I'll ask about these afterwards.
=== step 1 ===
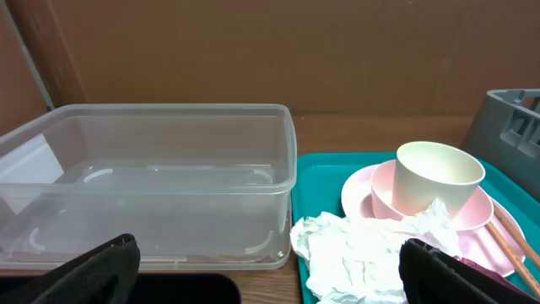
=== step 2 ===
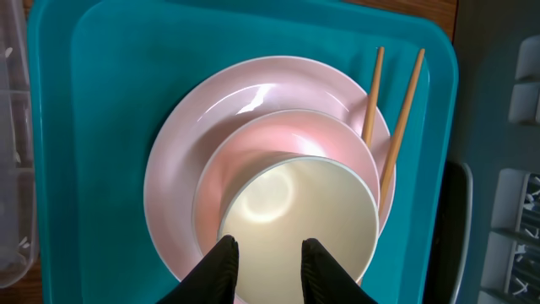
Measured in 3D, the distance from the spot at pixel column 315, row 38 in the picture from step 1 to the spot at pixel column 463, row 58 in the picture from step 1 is 30.4 cm.
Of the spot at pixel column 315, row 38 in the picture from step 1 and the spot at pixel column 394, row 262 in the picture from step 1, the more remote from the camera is the spot at pixel column 315, row 38 in the picture from step 1.
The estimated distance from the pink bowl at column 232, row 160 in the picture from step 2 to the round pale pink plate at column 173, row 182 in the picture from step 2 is 5.0 cm.
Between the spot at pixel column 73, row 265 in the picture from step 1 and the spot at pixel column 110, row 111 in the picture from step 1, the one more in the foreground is the spot at pixel column 73, row 265 in the picture from step 1.
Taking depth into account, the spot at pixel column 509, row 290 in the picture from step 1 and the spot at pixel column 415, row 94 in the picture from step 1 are 60.2 cm apart.
